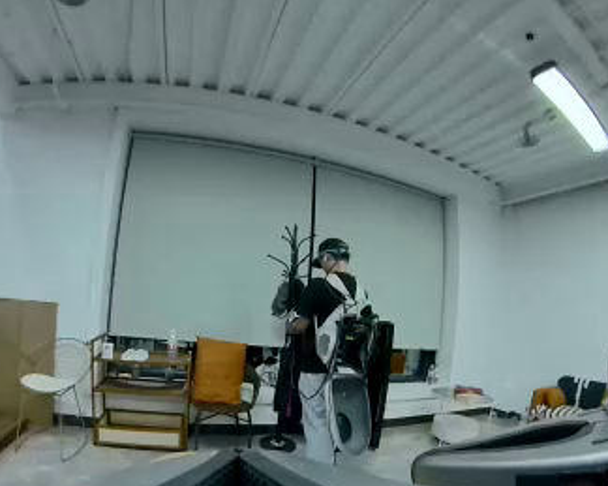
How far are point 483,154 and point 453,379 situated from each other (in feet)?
8.54

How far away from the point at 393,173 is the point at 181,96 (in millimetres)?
2275

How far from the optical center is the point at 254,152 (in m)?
2.78

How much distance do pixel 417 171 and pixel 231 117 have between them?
2.01 m

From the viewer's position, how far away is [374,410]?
1.99 metres

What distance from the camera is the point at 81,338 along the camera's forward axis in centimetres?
165.5

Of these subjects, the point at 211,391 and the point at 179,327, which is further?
the point at 179,327

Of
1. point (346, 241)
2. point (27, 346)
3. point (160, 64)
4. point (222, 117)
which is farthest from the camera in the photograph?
point (346, 241)

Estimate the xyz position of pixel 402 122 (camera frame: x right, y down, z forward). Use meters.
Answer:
(1.006, -1.226, 2.931)

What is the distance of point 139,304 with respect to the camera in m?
2.06

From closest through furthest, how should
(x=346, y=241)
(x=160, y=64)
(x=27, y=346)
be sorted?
1. (x=27, y=346)
2. (x=160, y=64)
3. (x=346, y=241)

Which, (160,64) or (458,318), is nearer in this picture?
(160,64)

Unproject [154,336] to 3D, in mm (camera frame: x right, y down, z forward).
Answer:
(-1232, 752, 2052)

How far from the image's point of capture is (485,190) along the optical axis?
3713 mm

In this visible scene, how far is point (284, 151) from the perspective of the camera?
2913 mm

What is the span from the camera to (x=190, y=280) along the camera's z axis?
7.483ft

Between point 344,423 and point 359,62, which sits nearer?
point 344,423

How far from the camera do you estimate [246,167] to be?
106.92 inches

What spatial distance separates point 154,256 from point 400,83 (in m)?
2.55

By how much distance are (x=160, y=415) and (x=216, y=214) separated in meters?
1.79

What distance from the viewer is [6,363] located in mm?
1307

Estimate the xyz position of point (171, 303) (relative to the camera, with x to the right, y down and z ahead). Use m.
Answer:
(-1.103, 0.478, 2.175)

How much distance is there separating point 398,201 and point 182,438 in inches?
125.90
